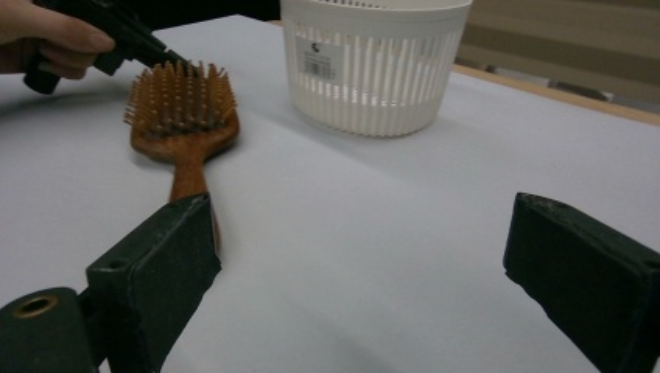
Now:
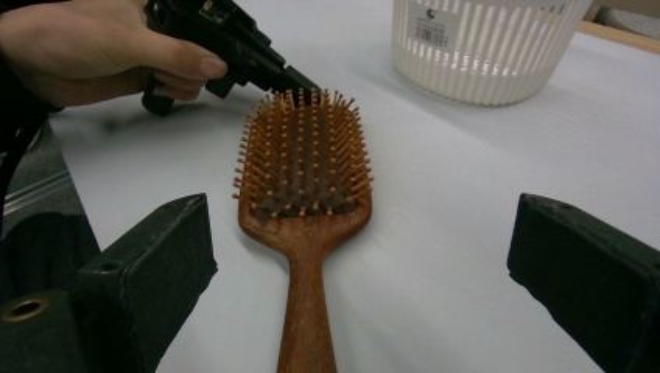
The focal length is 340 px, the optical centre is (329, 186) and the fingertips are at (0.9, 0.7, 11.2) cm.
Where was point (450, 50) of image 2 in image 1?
[339, 83]
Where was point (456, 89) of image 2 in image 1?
[350, 121]
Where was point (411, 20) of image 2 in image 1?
[299, 56]
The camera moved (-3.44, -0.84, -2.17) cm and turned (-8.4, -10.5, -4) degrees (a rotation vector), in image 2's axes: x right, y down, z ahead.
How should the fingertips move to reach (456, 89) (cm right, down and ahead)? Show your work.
In image 1: (350, 121)
Lens distortion: small
Corrected for the turn = (350, 121) rotated by (8.4, 10.5, 4) degrees = (423, 68)
Disparity in x = 423 − 456 = -33 px
Pixels from centre = 423 − 329 = 94 px
Depth = (focal length × move right − pixels from centre × move ahead) ÷ disparity = (340 × (-3.44) − 94 × (-2.17)) ÷ (-33) = (-1169.6 − (-203.98)) ÷ (-33) = -965.62 ÷ (-33) = 29.3 cm
Right of the camera ≈ 11.1 cm
Down from the camera ≈ -8.4 cm
Offset = (right, down, depth) − fingertips = (11.1, -8.4, 29.3) − (0.9, 0.7, 11.2) = (10.2, -9.1, 18.1) cm
Between the fingers? no
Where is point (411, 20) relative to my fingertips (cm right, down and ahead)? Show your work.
In image 1: (299, 56)
Lens distortion: small
Corrected for the turn = (299, 56) rotated by (8.4, 10.5, 4) degrees = (373, -5)
Disparity in x = 373 − 411 = -38 px
Pixels from centre = 373 − 329 = 44 px
Depth = (focal length × move right − pixels from centre × move ahead) ÷ disparity = (340 × (-3.44) − 44 × (-2.17)) ÷ (-38) = (-1169.6 − (-95.48)) ÷ (-38) = -1074.12 ÷ (-38) = 28.3 cm
Right of the camera = (x − centre x) × depth ÷ focal length = (411 − 329) × 28.3 ÷ 340 = 6.8 cm
Down from the camera = (y − centre y) × depth ÷ focal length = (20 − 186) × 28.3 ÷ 340 = -13.8 cm
Offset = (right, down, depth) − fingertips = (6.8, -13.8, 28.3) − (0.9, 0.7, 11.2) = (5.9, -14.5, 17.1) cm
Between the fingers? no
